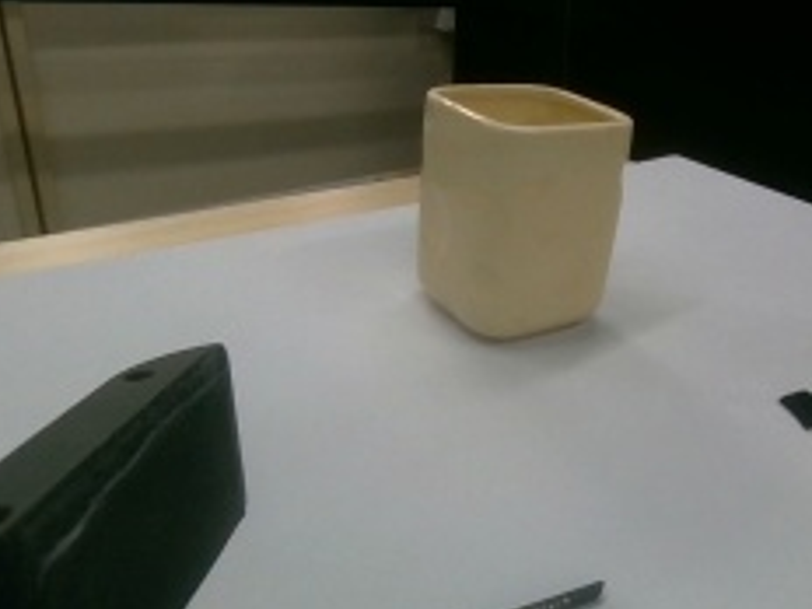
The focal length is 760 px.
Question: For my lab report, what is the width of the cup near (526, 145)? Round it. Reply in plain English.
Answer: In reality, the cup near (526, 145) is 4 in wide.

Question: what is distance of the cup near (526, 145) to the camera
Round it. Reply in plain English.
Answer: Measured from the camera, the cup near (526, 145) is 13 in away.

